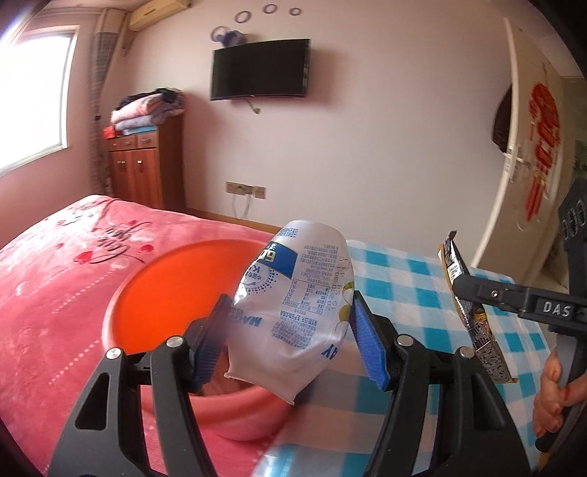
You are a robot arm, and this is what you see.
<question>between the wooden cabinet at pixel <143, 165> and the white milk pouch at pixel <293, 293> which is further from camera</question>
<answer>The wooden cabinet</answer>
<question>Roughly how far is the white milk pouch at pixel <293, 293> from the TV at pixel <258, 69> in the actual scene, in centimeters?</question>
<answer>157.7 cm</answer>
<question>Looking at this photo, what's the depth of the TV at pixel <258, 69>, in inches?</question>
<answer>46.1 in</answer>
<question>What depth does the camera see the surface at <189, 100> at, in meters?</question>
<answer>1.481 m</answer>
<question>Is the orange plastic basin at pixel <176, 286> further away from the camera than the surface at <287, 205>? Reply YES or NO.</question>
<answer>NO</answer>
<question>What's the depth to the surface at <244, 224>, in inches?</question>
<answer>72.9 in</answer>
